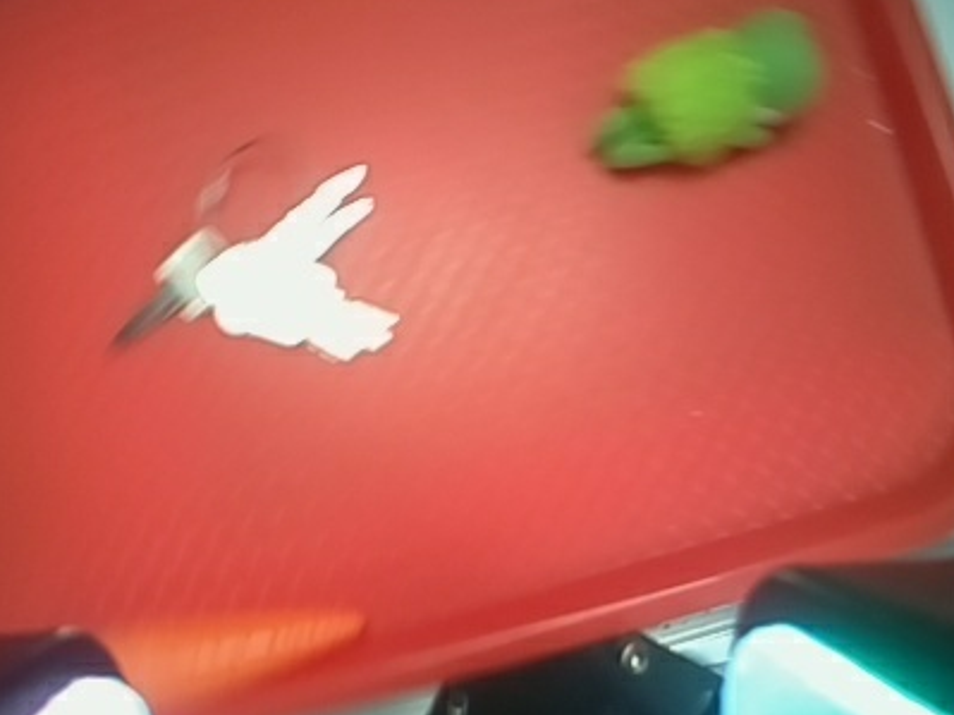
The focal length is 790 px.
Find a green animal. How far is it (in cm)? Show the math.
Pixel: (708, 94)
Opposite edges: (597, 134), (822, 59)
Apparent size = √((822 − 597)² + (134 − 59)²) = 237 px
Actual size ≈ 7.7 cm
Distance from the camera = focal length × actual size ÷ apparent size = 790 × 7.7 ÷ 237 = 25.7 cm
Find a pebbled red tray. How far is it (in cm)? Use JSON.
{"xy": [656, 388], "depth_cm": 27.5}
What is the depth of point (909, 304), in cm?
27.5
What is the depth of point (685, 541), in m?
0.272
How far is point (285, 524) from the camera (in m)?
0.276
